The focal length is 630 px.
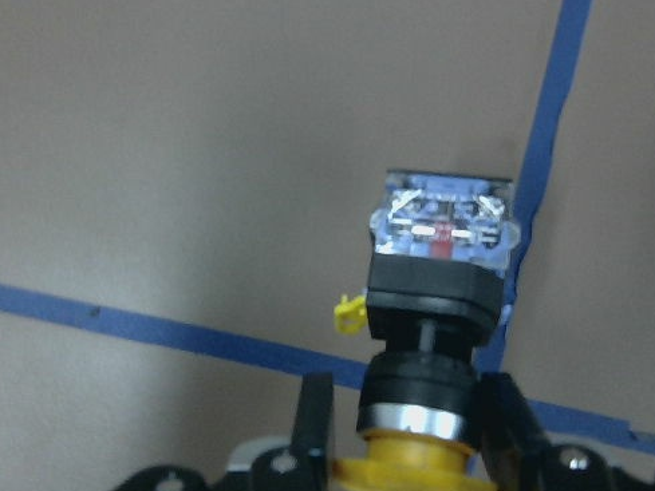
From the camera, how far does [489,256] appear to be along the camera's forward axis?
0.144 meters

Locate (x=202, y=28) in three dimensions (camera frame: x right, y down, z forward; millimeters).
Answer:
(-46, -81, 238)

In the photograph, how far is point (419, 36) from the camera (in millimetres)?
228

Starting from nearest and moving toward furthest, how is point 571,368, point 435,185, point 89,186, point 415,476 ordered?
1. point 415,476
2. point 435,185
3. point 571,368
4. point 89,186

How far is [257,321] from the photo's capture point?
224 mm

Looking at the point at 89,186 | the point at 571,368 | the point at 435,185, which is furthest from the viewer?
the point at 89,186

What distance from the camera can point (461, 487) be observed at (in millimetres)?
126

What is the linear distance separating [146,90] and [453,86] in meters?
0.113

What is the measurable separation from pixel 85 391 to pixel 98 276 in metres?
0.042

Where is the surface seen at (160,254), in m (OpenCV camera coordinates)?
(-0.060, 0.003, 0.231)

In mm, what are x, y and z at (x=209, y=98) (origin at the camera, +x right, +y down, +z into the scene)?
(-43, -54, 235)

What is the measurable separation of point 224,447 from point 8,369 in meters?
0.084

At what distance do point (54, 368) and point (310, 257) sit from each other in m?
0.101

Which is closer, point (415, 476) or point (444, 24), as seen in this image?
point (415, 476)

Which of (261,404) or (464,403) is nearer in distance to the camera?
(464,403)

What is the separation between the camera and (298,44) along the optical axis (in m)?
0.233

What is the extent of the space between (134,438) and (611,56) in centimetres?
21.7

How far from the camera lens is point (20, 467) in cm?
22.9

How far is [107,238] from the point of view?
0.234 metres

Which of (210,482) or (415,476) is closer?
(415,476)

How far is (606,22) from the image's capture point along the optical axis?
22.1cm

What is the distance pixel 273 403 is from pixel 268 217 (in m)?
0.066

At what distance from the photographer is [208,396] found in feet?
0.732
